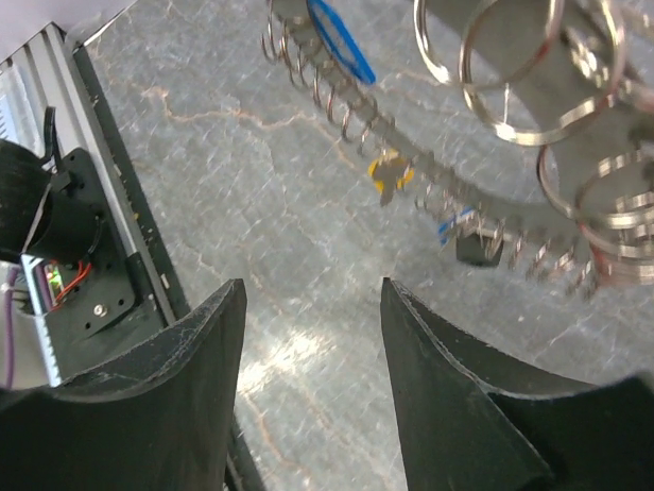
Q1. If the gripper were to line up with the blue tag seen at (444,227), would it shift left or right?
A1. right

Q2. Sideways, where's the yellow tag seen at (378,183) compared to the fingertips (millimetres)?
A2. right 50mm

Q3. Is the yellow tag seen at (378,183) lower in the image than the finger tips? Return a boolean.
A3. false

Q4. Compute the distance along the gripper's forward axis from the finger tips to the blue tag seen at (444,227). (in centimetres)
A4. 13.6cm

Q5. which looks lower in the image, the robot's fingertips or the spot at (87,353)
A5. the spot at (87,353)

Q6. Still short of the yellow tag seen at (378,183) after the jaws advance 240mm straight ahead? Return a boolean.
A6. false

